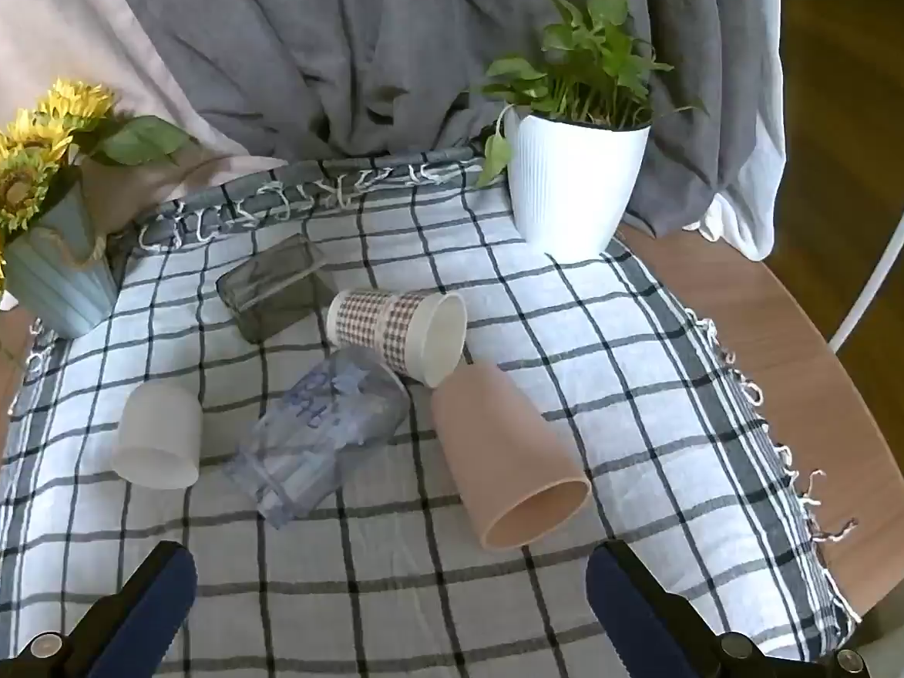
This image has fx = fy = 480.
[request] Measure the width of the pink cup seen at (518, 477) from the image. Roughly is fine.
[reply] 7 centimetres
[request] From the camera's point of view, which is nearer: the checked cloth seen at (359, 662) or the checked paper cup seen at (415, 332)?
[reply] the checked cloth
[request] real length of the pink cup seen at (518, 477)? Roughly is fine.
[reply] 12 centimetres
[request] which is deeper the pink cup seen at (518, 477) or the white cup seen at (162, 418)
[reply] the white cup
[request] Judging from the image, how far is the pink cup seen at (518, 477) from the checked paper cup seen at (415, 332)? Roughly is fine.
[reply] 13 centimetres
